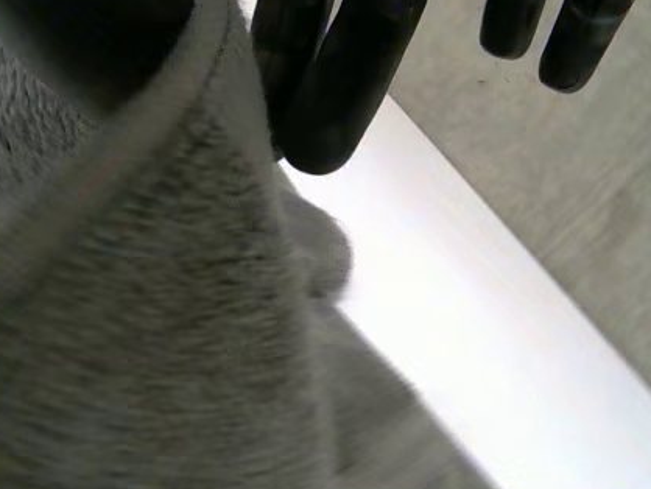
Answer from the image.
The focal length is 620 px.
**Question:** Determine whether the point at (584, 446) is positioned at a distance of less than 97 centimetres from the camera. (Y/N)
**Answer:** Y

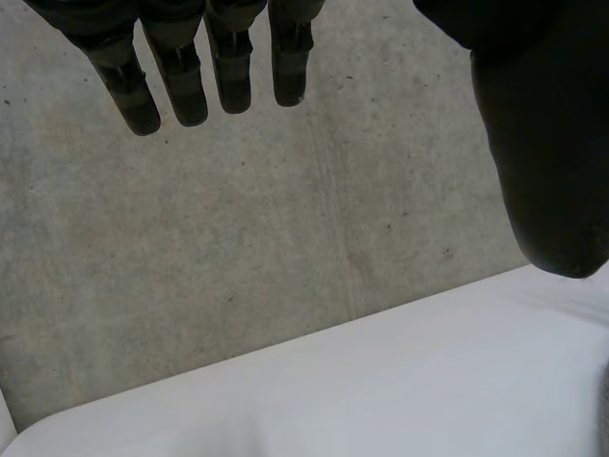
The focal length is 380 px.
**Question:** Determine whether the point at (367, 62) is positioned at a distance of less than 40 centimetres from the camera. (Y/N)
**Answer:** N

